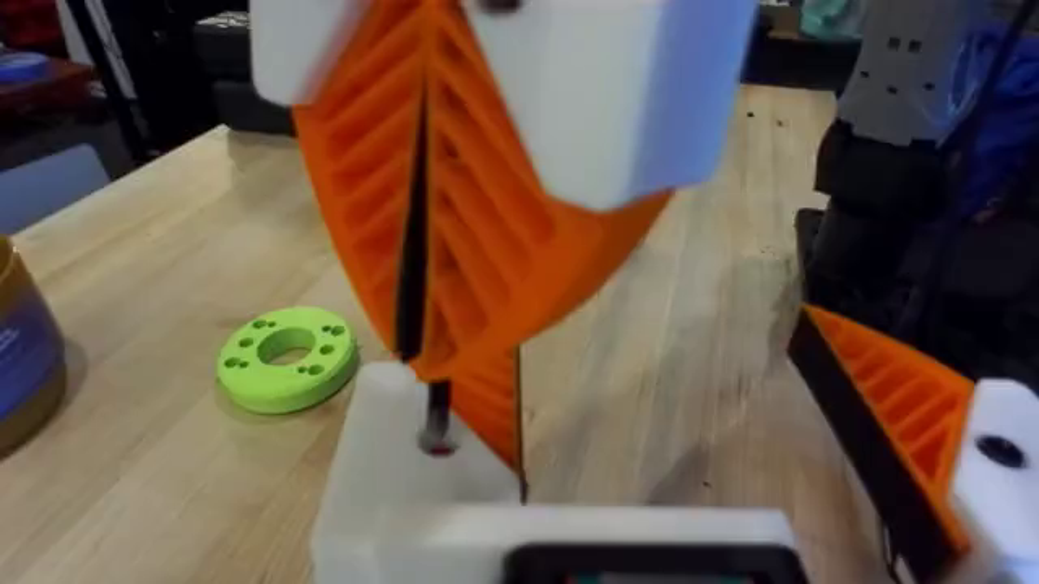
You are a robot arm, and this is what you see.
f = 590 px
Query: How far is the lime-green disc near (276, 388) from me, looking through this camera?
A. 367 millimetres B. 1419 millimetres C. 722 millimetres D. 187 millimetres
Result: A
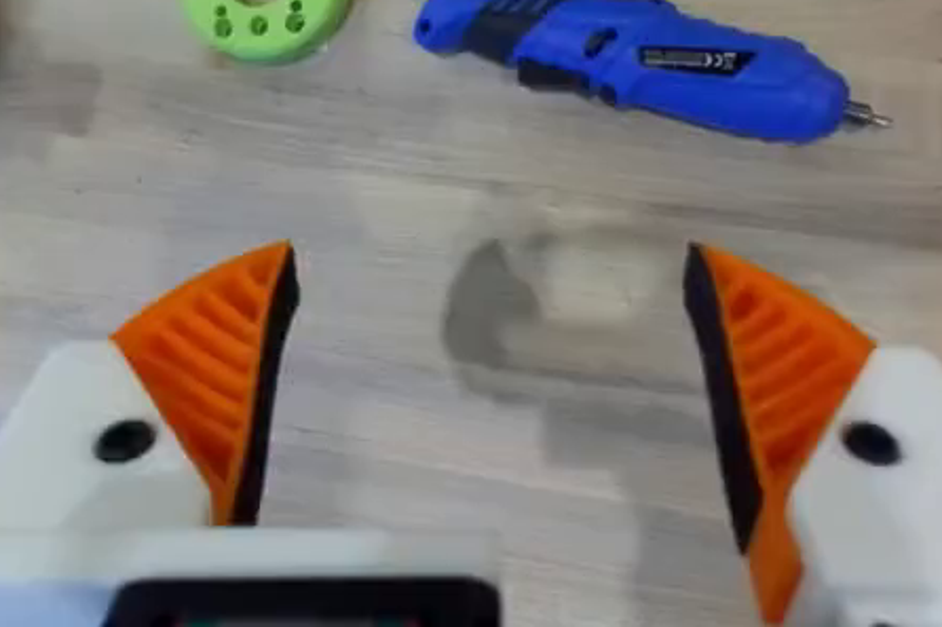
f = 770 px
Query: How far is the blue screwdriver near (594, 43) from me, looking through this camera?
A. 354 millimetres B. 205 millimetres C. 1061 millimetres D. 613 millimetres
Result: A
